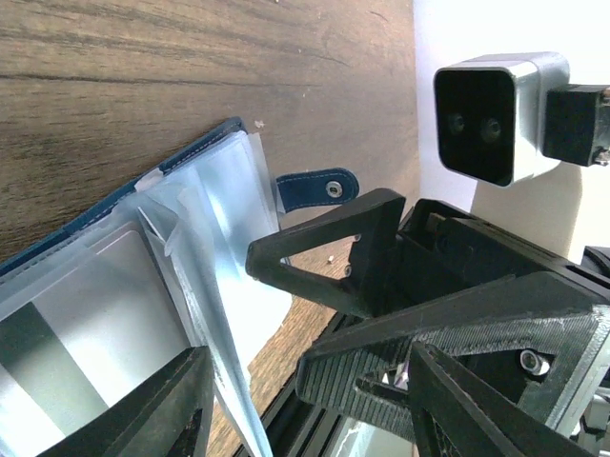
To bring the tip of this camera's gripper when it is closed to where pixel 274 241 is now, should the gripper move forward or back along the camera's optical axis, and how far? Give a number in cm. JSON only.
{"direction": "forward", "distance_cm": 6.1}

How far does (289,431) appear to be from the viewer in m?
0.240

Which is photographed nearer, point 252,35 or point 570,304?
point 570,304

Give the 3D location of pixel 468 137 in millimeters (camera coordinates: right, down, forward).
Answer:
(61, -36, 141)

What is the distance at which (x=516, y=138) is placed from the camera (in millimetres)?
121

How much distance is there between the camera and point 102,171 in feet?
0.397

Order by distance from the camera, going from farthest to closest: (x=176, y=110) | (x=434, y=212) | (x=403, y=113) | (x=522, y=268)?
1. (x=403, y=113)
2. (x=434, y=212)
3. (x=176, y=110)
4. (x=522, y=268)

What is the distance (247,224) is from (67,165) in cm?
8.6

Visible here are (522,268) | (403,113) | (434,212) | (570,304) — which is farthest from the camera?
(403,113)

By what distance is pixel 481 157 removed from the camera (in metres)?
0.138

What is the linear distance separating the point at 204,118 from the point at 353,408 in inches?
5.11

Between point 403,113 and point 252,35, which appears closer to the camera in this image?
point 252,35

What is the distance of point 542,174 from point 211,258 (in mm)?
133

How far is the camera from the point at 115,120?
125 mm

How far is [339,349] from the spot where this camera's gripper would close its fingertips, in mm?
9

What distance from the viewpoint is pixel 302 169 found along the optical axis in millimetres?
249

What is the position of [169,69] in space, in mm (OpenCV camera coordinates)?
(-55, -63, 145)

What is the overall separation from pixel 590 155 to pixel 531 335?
0.063m

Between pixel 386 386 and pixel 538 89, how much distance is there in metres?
0.103

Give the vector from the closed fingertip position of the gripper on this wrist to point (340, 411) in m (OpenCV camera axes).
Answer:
(0.008, 0.016, 0.009)

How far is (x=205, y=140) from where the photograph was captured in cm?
16.3

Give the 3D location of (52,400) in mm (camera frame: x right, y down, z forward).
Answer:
(-72, 47, 104)

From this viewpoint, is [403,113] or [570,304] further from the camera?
[403,113]

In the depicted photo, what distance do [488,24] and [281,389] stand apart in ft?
1.989

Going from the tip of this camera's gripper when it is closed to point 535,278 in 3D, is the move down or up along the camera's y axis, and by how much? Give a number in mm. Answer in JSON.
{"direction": "up", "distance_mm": 21}

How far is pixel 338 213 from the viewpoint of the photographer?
0.167 meters

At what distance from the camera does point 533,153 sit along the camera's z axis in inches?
4.90
